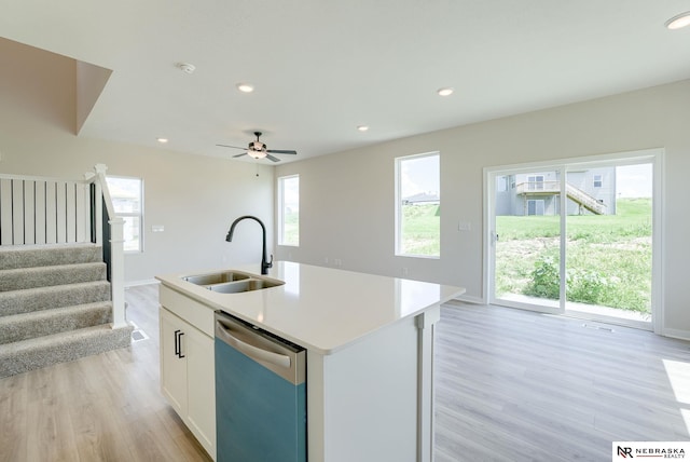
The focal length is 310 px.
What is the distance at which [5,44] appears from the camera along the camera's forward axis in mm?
4723

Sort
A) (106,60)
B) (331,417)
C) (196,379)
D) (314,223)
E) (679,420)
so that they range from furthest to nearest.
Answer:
(314,223)
(106,60)
(679,420)
(196,379)
(331,417)

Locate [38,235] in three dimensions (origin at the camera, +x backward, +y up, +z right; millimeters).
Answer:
(-4914, -76, -4806)

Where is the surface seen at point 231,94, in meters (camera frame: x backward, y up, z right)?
(-3.51, 1.53, -1.27)

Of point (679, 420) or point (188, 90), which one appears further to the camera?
point (188, 90)

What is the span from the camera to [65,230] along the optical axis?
5.10 metres

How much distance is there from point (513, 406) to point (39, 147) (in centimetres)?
699

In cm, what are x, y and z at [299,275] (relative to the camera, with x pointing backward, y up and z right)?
(-210, -30, -31)

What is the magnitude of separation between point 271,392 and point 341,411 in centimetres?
26

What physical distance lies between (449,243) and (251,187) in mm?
4813

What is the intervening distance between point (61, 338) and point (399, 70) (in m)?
3.92

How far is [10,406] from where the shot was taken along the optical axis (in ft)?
6.88

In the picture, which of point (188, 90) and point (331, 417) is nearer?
point (331, 417)

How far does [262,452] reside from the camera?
3.85ft

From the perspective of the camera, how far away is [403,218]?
5641 millimetres

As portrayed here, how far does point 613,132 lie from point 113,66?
5238 millimetres

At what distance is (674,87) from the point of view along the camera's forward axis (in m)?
3.24

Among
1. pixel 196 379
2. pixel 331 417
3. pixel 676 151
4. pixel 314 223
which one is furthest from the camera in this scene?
pixel 314 223

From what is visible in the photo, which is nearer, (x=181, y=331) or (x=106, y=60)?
(x=181, y=331)

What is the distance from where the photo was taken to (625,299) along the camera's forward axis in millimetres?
3641

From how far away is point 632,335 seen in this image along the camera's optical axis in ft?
10.9

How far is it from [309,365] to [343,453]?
33cm

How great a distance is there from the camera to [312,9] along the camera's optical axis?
6.91ft
